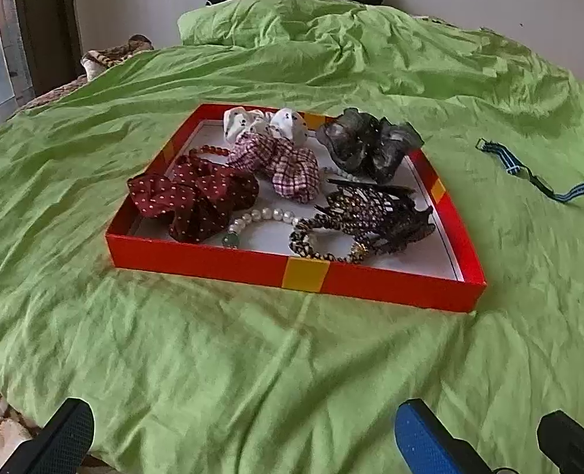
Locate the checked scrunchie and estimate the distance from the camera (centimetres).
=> (278, 159), 29.2 centimeters
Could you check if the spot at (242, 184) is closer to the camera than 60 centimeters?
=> yes
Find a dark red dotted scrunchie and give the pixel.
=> (189, 195)
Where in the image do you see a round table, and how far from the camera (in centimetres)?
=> not found
